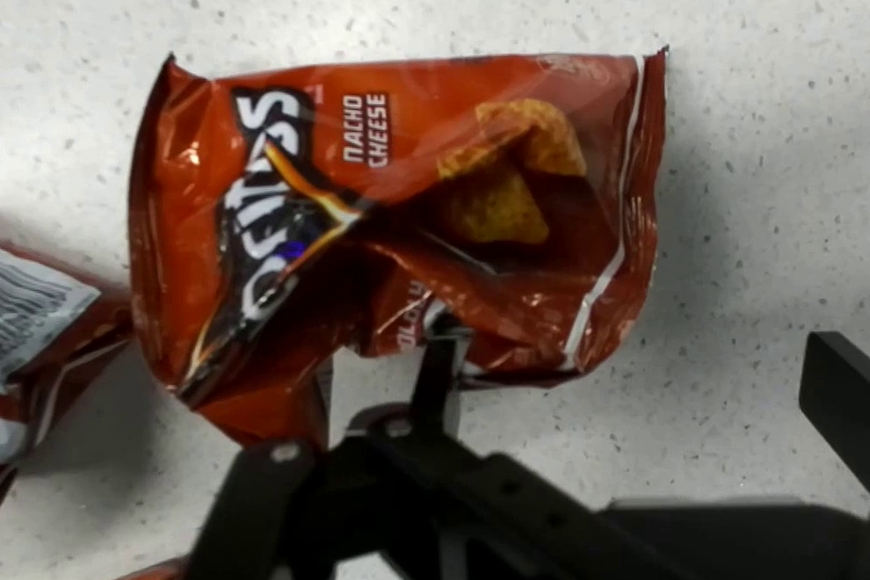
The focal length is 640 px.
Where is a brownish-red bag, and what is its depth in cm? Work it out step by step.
Position in the image: (467, 231)
Endpoints: (130, 252), (655, 243)
Apparent span = √((655 − 130)² + (252 − 243)²) = 525 px
Physical span ≈ 12.3 cm
Distance from the camera = focal length × physical span ÷ apparent span = 640 × 12.3 ÷ 525 = 15.0 cm
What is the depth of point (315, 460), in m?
0.11
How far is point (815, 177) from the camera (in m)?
0.21
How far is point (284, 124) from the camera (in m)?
0.14
